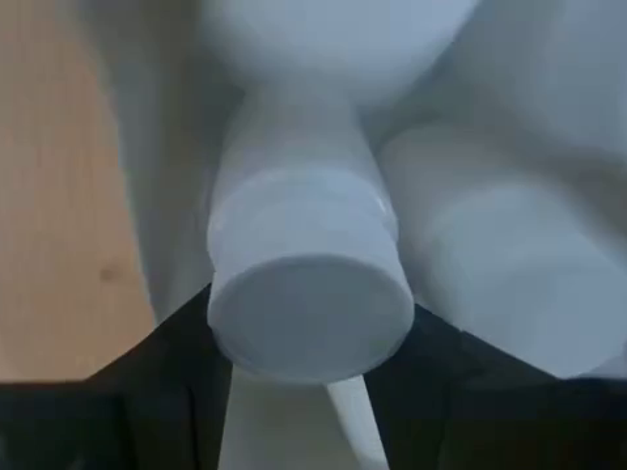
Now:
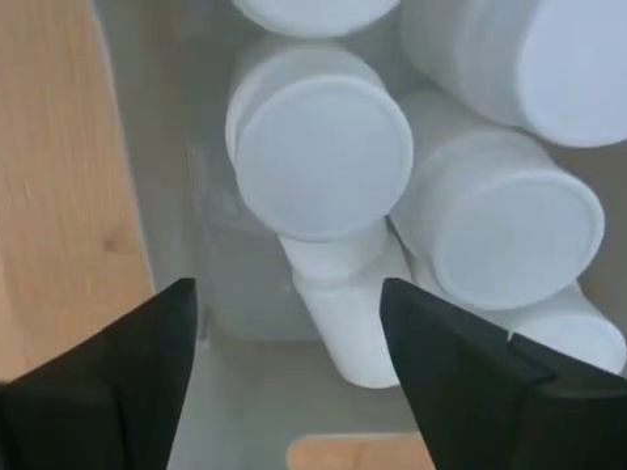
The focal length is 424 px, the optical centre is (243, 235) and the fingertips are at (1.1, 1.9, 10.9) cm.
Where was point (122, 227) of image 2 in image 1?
[121, 263]
